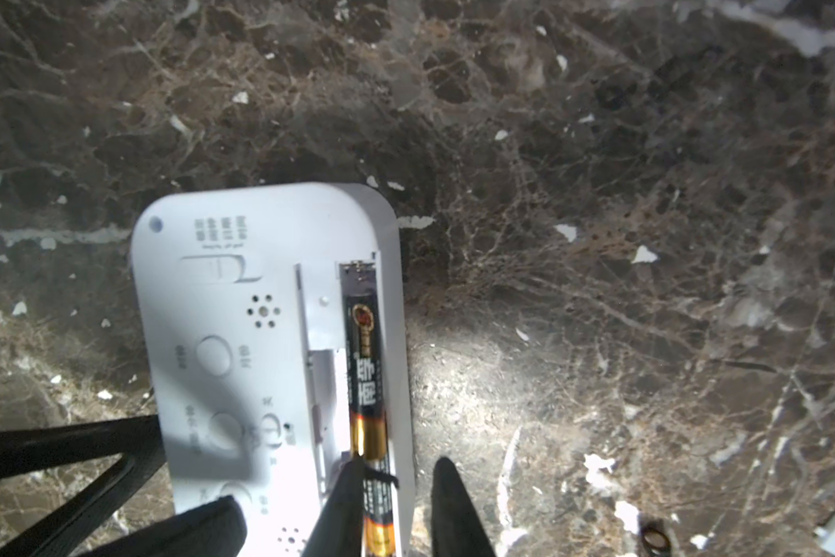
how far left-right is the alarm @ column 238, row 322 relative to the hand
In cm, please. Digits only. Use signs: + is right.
-4.6

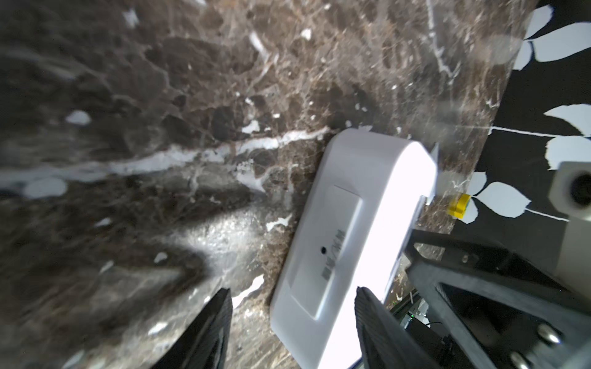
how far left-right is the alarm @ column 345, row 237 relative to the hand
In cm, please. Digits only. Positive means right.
+2.8

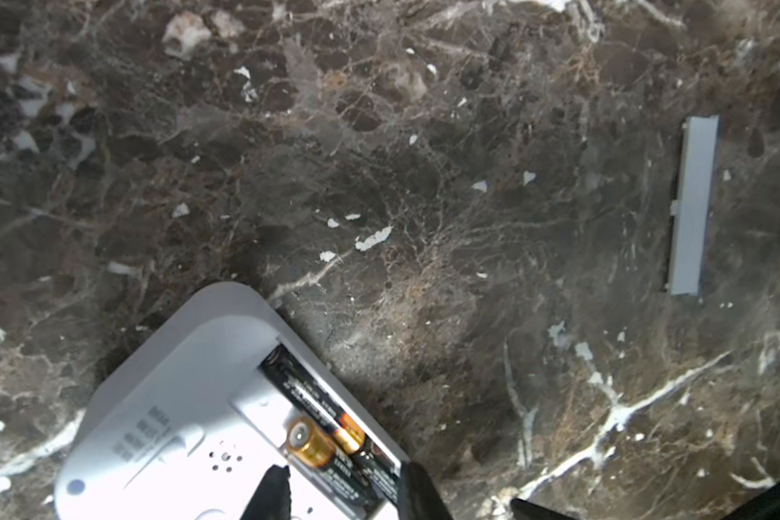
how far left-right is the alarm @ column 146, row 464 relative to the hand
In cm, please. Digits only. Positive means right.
-5.3

